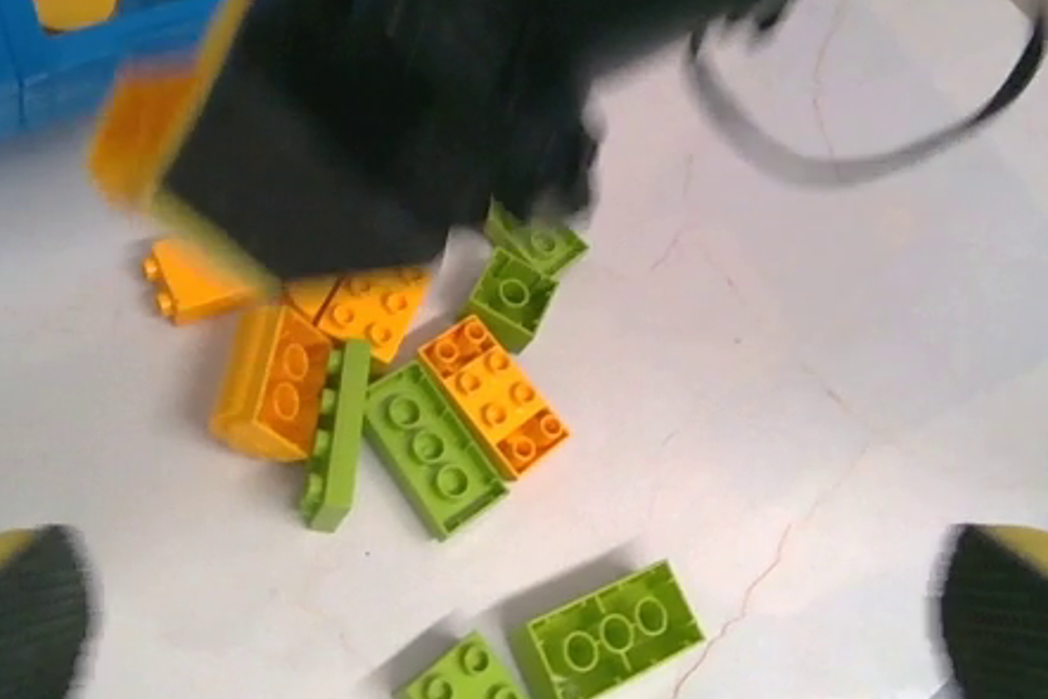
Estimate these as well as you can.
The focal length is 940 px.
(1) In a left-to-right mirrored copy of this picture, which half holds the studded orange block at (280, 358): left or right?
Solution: Right
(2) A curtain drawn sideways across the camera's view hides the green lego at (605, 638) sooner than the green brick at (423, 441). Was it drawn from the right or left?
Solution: Right
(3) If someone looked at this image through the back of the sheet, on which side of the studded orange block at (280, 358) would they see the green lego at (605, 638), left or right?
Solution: Left
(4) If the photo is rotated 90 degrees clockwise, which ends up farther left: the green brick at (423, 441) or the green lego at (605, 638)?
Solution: The green lego
